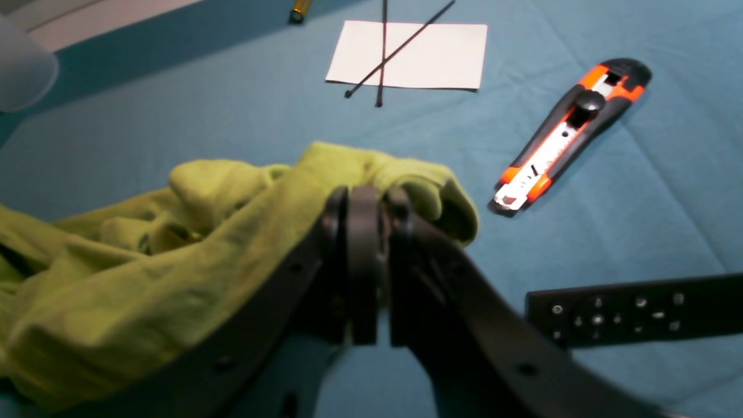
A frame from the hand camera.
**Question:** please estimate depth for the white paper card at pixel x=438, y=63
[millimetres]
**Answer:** 341 mm.

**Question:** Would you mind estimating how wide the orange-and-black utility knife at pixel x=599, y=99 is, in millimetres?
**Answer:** 37 mm.

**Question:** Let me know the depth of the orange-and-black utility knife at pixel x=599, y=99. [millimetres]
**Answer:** 281 mm.

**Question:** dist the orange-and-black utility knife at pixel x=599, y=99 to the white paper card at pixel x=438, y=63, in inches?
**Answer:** 5.4 in.

